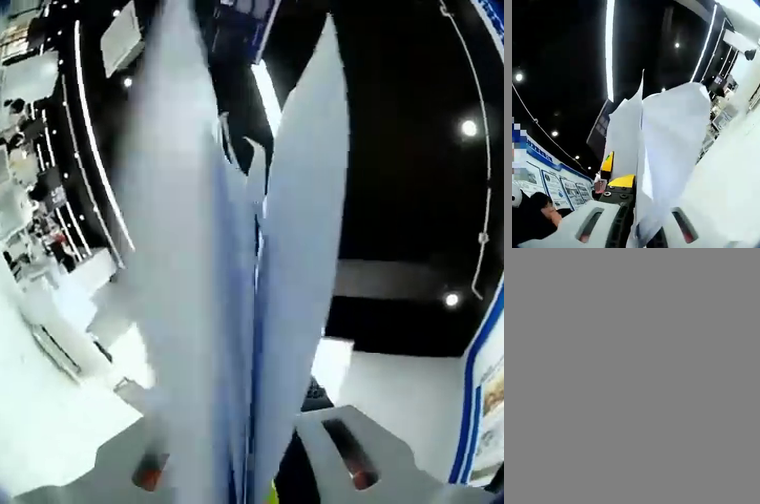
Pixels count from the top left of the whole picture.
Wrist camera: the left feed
Question: Which is closer to where the photo was taken from, pixel (390,364) or pixel (374,89)?
Answer: pixel (374,89)

Question: What is the distance between the camera and pixel (354,261)?
Answer: 2.15 m

Question: Let me know whether pixel (248,113) is farther from the camera than 4 m.
Answer: no

Question: From where the camera is, is pixel (262,80) the more distant one compared to pixel (87,351)?
Answer: yes

